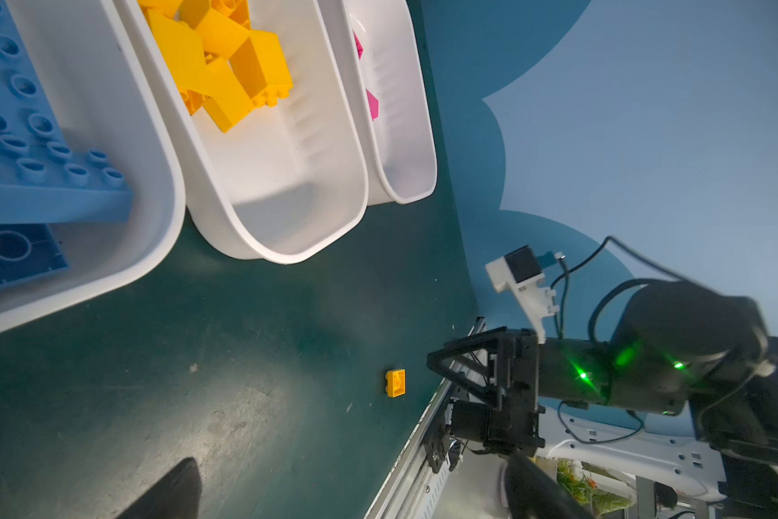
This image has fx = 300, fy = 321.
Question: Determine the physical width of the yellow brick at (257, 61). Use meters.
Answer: I'd put it at 0.042 meters.

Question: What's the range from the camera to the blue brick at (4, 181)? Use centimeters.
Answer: The depth is 12.6 centimeters.

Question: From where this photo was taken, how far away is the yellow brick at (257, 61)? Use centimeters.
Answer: Depth: 23.2 centimeters.

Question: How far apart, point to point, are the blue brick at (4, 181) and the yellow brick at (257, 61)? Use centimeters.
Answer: ~17.6 centimeters

